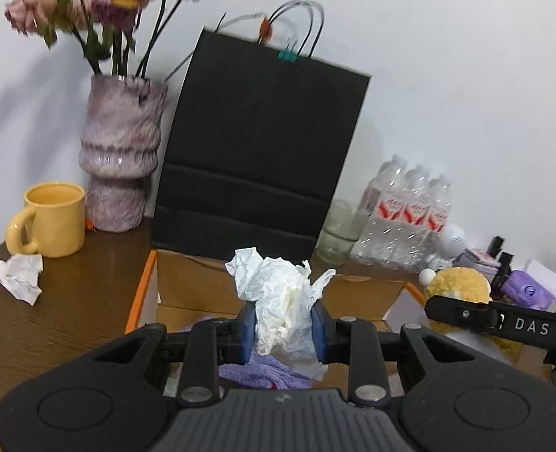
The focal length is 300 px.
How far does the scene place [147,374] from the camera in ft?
0.219

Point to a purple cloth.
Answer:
(262, 371)

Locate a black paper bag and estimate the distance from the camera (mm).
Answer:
(262, 149), 412 mm

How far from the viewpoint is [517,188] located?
2.059 ft

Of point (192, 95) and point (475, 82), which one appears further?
point (475, 82)

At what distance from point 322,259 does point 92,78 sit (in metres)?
0.509

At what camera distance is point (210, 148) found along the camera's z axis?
0.401 meters

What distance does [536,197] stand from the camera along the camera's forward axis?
648 millimetres

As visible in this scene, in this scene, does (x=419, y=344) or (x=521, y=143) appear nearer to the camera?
(x=419, y=344)

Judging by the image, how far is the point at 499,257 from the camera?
26.20 inches

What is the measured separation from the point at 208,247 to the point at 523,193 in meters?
0.838

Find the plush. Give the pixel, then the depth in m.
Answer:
[460,283], 0.193 m

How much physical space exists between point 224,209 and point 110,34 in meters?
0.315

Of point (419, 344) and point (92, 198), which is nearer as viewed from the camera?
point (419, 344)

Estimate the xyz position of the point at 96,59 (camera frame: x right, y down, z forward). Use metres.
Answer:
(-0.257, -0.236, 0.314)

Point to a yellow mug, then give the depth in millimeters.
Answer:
(52, 218), 302 millimeters

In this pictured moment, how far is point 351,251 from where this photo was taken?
23.23 inches

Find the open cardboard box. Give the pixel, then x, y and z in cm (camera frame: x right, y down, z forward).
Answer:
(189, 281), at (-9.7, 6.0, 31.3)

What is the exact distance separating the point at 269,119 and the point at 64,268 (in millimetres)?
345

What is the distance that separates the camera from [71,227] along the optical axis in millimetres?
332

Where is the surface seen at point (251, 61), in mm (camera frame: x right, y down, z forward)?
(-37, -229, 370)

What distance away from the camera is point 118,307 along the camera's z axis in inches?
11.56

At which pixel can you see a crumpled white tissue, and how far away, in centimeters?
[279, 298], 14.2 centimeters
